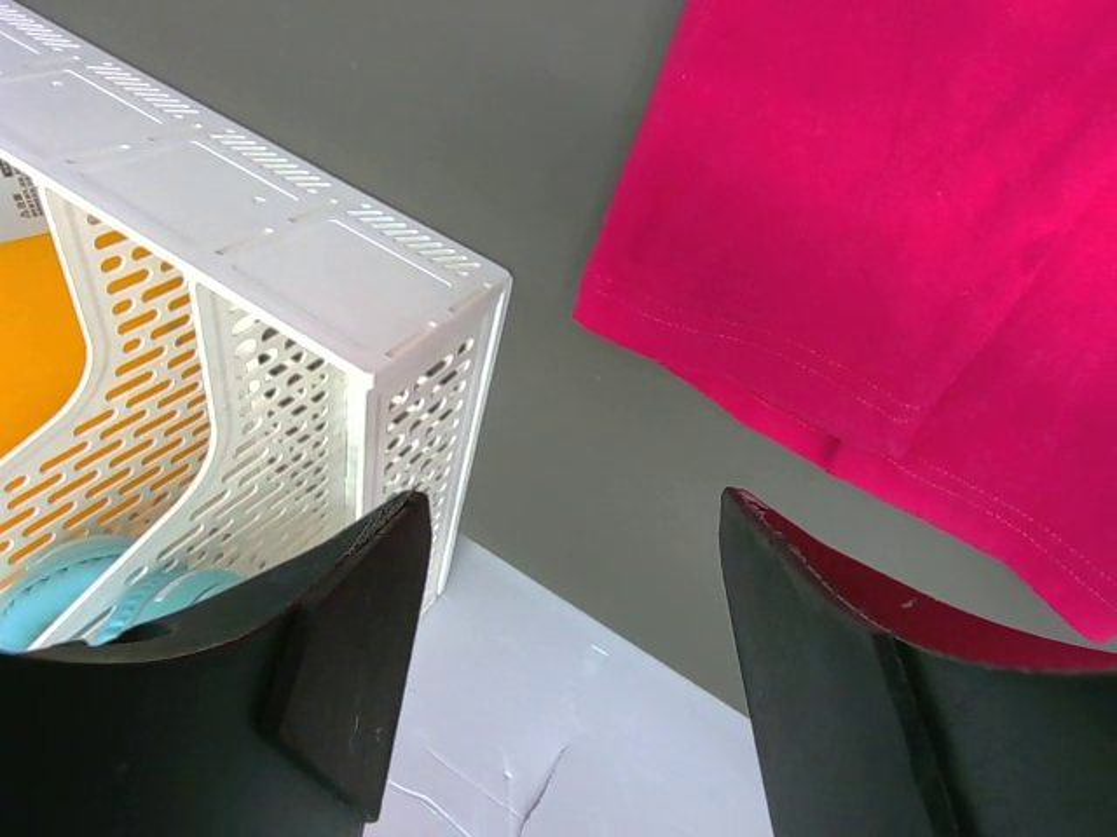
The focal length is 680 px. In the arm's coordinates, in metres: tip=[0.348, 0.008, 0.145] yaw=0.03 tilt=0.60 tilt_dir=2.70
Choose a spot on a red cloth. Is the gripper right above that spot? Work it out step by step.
Red cloth: pixel (859, 239)
Going straight down, the gripper lands at: (754, 307)
Gap right in the picture ≈ 0.027 m
Gap up in the picture ≈ 0.027 m
Picture right, in the arm's axes = (cos(yaw), sin(yaw)) = (cos(0.03), sin(0.03)) = (1.000, 0.030)
Picture up, in the arm's axes = (-sin(yaw), cos(yaw)) = (-0.030, 1.000)
Move = gap right * picture right + gap up * picture up = 0.027 * (1.000, 0.030) + 0.027 * (-0.030, 1.000) = (0.026, 0.028) m
Target = tip + move = (0.348, 0.008) + (0.026, 0.028) = (0.374, 0.036) m
Length of the move = sqrt(0.026^2 + 0.028^2) = 0.038 m
Lined up (within 0.02 m)? 0.038 >= 0.02, so no
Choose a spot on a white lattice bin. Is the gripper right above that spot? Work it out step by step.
White lattice bin: pixel (231, 375)
Going straight down, the gripper lands at: (754, 307)
Gap right in the picture ≈ -0.194 m
Gap up in the picture ≈ -0.046 m
Picture right, in the arm's axes = (cos(yaw), sin(yaw)) = (cos(0.03), sin(0.03)) = (1.000, 0.030)
Picture up, in the arm's axes = (-sin(yaw), cos(yaw)) = (-0.030, 1.000)
Move = gap right * picture right + gap up * picture up = -0.194 * (1.000, 0.030) + (-0.046) * (-0.030, 1.000) = (-0.193, -0.052) m
Target = tip + move = (0.348, 0.008) + (-0.193, -0.052) = (0.155, -0.044) m
Length of the move = sqrt((-0.193)^2 + (-0.052)^2) = 0.200 m
Lined up (within 0.02 m)? 0.200 >= 0.02, so no
